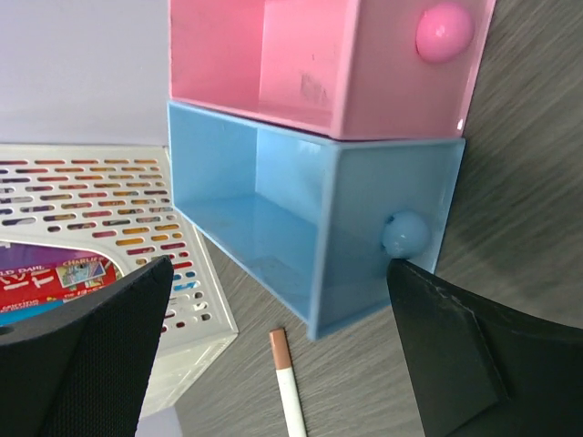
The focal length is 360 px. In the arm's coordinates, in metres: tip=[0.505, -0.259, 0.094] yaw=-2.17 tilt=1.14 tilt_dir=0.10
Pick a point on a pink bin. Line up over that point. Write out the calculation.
Pink bin: pixel (369, 93)
Where the gripper would land: (393, 246)
Offset right in the picture ≈ 0.043 m, after correcting for the viewing angle (in raw pixels, the point is left of the landing spot)
Offset up in the picture ≈ 0.061 m
Picture right, in the arm's axes = (cos(yaw), sin(yaw)) = (cos(-2.17), sin(-2.17)) = (-0.564, -0.826)
Picture up, in the arm's axes = (-sin(yaw), cos(yaw)) = (0.826, -0.564)
Move = offset right × picture right + offset up × picture up = 0.043 × (-0.564, -0.826) + 0.061 × (0.826, -0.564) = (0.026, -0.070) m
Goal = tip + move = (0.505, -0.259) + (0.026, -0.070) = (0.531, -0.329) m
Length of the move = √(0.026² + (-0.070)²) = 0.075 m
Lined up already (within 0.02 m)? 0.075 ≥ 0.02, so no
